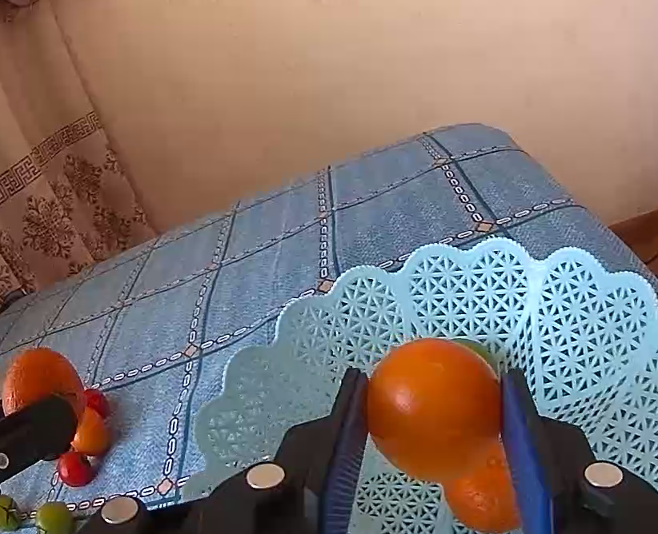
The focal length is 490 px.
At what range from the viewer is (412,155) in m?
0.516

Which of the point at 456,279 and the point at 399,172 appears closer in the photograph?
the point at 456,279

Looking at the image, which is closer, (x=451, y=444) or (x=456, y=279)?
(x=451, y=444)

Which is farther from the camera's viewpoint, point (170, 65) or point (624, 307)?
point (170, 65)

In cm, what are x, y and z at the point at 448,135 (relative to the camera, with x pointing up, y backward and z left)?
(14.7, -52.2, -13.0)

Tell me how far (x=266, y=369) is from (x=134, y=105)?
1.116 metres

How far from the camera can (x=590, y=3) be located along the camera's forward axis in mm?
957

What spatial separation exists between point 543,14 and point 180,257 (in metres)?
0.994

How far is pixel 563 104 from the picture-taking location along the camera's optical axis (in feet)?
3.610

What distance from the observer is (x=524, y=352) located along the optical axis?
234 mm

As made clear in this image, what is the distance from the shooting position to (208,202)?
1285 mm

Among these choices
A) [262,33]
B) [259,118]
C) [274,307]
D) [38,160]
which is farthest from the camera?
[259,118]

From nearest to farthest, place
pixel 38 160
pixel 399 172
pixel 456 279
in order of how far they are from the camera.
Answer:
pixel 456 279 < pixel 399 172 < pixel 38 160

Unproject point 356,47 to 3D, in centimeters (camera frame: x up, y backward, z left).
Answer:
(50.9, -106.7, -4.8)

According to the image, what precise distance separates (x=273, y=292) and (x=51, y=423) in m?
0.257

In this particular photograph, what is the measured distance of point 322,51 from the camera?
1074 millimetres

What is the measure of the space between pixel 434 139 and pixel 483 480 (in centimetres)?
44.5

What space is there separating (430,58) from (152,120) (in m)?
0.707

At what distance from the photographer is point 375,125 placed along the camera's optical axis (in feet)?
3.813

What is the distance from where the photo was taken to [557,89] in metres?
1.084

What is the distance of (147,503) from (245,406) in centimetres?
12.1

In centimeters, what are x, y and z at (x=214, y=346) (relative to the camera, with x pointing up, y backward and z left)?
(-6.2, -38.3, 9.2)

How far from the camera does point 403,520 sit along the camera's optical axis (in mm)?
193
